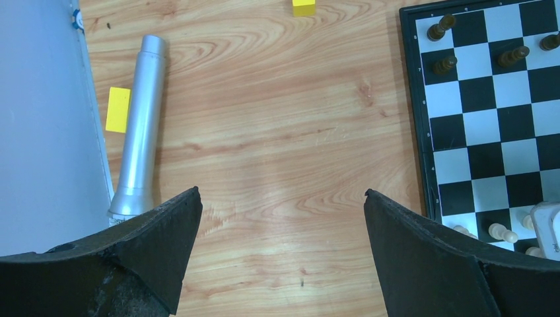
Compute the depth of the point at (119, 263) in camera coordinates. [meters] Roughly is fine.
0.07 meters.
Find the depth of the point at (253, 104). [meters] Roughly is fine.
0.34 meters.
Please report the distance between the lens and the point at (51, 30). [meters] Roughly is fine.
0.34 meters.
Could you estimate how far the point at (376, 81) is from the camera? [meters] Roughly is fine.
0.33 meters.
Along the viewing direction, how far away is the point at (358, 76)? [meters] Roughly is fine.
0.33 meters.
Give me the range from the camera to the point at (180, 187). [meters] Roughly is fine.
0.35 meters.
Please tell me the depth of the point at (405, 177) as seen from the camera. [meters] Roughly is fine.
0.33 meters.
